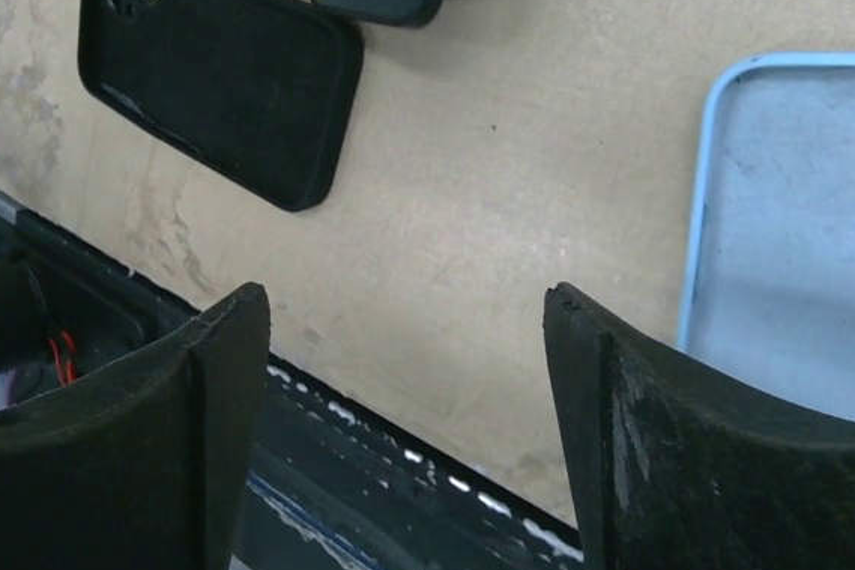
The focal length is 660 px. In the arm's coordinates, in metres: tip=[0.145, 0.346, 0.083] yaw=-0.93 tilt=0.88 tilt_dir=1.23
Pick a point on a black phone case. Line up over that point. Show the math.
Black phone case: pixel (217, 60)
Spot straight below the gripper: (535, 240)
Gap right in the image ≈ -0.136 m
Gap up in the image ≈ 0.059 m
Image right, in the arm's axes = (cos(yaw), sin(yaw)) = (cos(-0.93), sin(-0.93)) = (0.598, -0.802)
Image up, in the arm's axes = (-sin(yaw), cos(yaw)) = (0.802, 0.598)
Move = gap right * image right + gap up * image up = -0.136 * (0.598, -0.802) + 0.059 * (0.802, 0.598) = (-0.034, 0.144) m
New position = tip + move = (0.145, 0.346) + (-0.034, 0.144) = (0.111, 0.490) m
Distance to move = sqrt((-0.034)^2 + 0.144^2) = 0.148 m
Lined up already (within 0.02 m)? 0.148 >= 0.02, so no
